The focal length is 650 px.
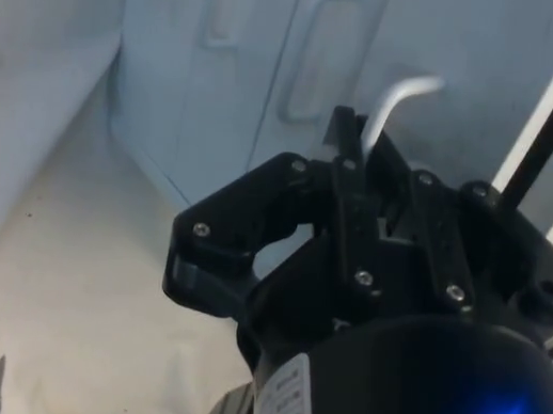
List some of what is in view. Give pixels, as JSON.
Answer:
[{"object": "handle", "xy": [388, 104]}]

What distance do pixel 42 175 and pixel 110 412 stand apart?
0.410 meters

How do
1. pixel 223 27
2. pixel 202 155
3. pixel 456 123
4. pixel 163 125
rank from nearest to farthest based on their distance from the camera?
pixel 456 123 → pixel 223 27 → pixel 202 155 → pixel 163 125

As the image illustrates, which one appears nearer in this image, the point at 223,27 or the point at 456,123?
the point at 456,123

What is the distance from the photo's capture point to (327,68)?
1.028ft

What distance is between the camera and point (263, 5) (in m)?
0.349

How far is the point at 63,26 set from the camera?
455 millimetres

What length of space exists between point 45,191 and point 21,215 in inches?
1.09

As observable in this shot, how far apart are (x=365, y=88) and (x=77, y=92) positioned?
0.263 meters

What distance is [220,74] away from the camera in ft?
1.288

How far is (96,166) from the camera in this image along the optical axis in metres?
0.550

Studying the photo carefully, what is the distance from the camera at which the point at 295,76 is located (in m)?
0.320

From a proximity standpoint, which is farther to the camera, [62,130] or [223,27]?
[62,130]

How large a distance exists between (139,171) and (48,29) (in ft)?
0.520

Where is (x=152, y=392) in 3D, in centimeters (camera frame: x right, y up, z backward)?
(-16.3, -24.3, -84.1)

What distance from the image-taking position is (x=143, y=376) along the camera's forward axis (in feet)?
2.649

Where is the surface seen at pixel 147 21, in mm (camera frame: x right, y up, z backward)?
(-88, 126, -450)

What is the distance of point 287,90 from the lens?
1.092 feet
